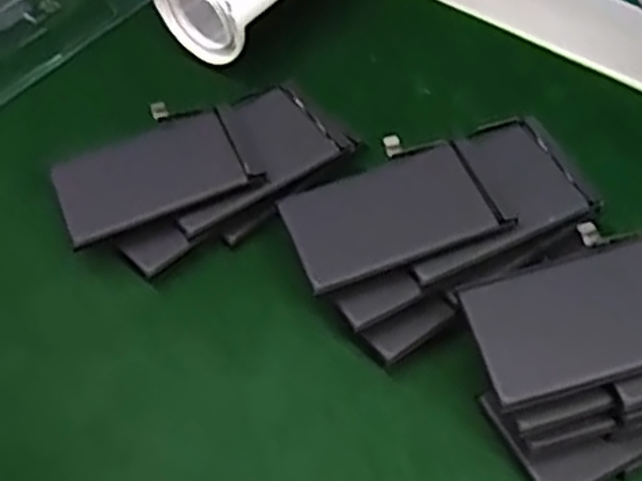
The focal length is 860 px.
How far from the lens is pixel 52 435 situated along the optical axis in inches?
8.99

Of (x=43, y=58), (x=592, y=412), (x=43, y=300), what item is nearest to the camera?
(x=592, y=412)

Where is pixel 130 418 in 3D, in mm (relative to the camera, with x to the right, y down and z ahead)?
(-50, 47, 231)

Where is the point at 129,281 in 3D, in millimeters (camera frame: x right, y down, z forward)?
(-55, 12, 251)

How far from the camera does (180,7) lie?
11.97 inches

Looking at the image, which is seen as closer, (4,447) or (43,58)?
(4,447)

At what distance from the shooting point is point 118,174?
25.8 centimetres

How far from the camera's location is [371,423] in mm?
222

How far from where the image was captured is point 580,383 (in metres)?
0.192

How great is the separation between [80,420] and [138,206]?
2.47 inches

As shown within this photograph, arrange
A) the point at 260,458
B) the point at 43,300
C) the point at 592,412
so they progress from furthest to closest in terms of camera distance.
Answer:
the point at 43,300 → the point at 260,458 → the point at 592,412

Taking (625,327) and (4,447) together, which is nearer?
(625,327)

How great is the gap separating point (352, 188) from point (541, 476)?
9.2cm

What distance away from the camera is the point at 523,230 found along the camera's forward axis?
231 millimetres

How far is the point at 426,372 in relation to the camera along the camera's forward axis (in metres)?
0.229

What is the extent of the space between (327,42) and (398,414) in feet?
0.479

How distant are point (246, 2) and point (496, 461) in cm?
17.1

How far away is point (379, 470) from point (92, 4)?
21.3cm

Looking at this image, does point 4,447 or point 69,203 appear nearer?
point 4,447

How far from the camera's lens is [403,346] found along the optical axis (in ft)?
0.750

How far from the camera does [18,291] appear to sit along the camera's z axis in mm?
246

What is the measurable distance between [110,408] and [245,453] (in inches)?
1.59

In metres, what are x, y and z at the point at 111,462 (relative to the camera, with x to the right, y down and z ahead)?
(-0.054, 0.057, 0.223)
